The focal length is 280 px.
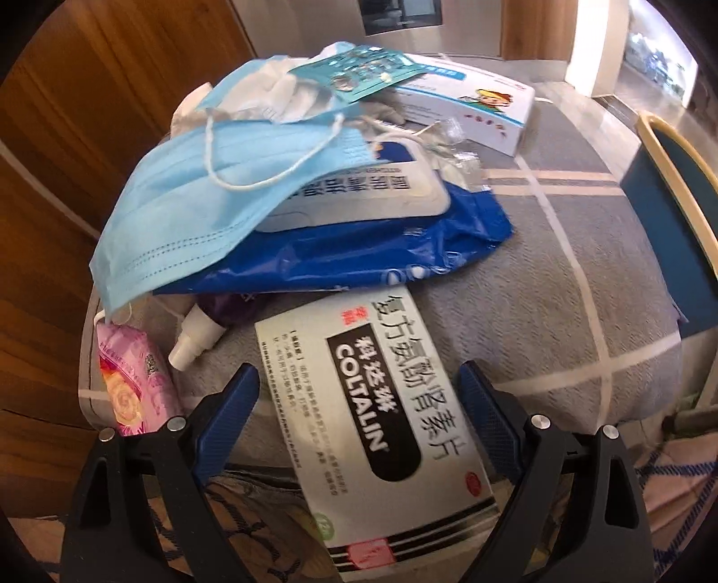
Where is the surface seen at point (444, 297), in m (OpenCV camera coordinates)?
(0.044, 0.001, 0.131)

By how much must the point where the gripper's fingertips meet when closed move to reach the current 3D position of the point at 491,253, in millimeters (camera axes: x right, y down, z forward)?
(73, -57, 3)

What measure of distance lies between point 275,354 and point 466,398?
0.270 ft

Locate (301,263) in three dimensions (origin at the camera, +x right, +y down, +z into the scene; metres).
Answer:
(-0.021, -0.012, 0.107)

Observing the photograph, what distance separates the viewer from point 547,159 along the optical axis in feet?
0.492

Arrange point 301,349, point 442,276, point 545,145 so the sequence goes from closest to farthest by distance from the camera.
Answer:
point 301,349 → point 442,276 → point 545,145

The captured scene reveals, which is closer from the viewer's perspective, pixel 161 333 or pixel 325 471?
pixel 325 471

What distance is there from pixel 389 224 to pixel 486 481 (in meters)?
0.115

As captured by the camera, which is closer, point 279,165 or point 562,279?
point 279,165

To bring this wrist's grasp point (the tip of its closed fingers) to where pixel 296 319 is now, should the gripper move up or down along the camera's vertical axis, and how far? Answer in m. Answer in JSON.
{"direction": "up", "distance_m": 0.024}

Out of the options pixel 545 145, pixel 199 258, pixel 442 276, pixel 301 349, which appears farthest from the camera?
pixel 545 145

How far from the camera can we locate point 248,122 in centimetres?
11.1

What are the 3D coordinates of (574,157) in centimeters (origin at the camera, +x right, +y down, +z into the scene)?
(17.4, -10.9, 14.6)

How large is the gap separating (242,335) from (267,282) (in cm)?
5.5

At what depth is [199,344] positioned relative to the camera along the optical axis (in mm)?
132

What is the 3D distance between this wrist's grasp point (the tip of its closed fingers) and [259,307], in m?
0.059

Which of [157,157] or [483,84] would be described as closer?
[157,157]

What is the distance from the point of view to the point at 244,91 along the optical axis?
12.0 cm

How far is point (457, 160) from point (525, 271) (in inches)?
2.96

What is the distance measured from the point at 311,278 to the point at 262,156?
56 millimetres

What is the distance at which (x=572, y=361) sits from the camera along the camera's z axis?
102 millimetres

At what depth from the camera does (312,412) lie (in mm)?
101

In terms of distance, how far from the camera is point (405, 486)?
84mm

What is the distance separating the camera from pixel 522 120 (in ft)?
0.441

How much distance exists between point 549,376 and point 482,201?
0.096 meters

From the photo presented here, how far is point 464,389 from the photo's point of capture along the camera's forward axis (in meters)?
0.104

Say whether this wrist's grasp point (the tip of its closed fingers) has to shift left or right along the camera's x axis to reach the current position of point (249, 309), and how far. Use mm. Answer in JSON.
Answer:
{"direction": "left", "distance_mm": 55}
